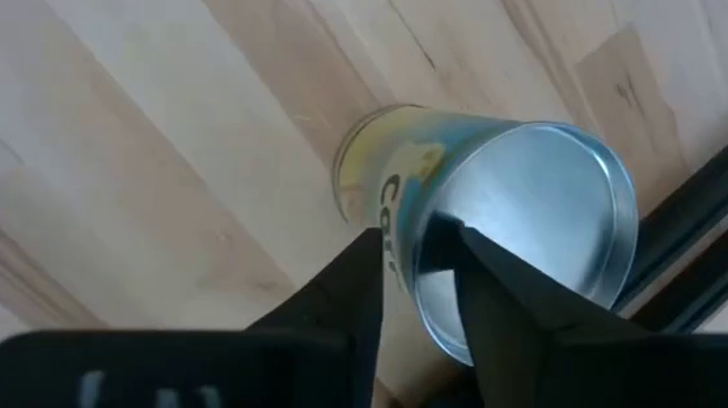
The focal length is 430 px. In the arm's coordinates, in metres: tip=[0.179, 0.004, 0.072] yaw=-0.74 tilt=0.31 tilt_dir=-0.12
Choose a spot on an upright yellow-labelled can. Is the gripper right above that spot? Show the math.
Upright yellow-labelled can: pixel (388, 173)
Going straight down, the gripper lands at: (423, 248)
Error right in the picture ≈ -0.004 m
Error up in the picture ≈ 0.016 m
Picture right, in the arm's axes = (cos(yaw), sin(yaw)) = (cos(-0.74), sin(-0.74)) = (0.738, -0.674)
Picture up, in the arm's axes = (-sin(yaw), cos(yaw)) = (0.674, 0.738)
Move = error right · picture right + error up · picture up = -0.004 · (0.738, -0.674) + 0.016 · (0.674, 0.738) = (0.008, 0.015) m
Target = tip + move = (0.179, 0.004) + (0.008, 0.015) = (0.187, 0.019) m
Distance to move = √(0.008² + 0.015²) = 0.017 m
Lined up (within 0.02 m)? 0.017 < 0.02, so yes
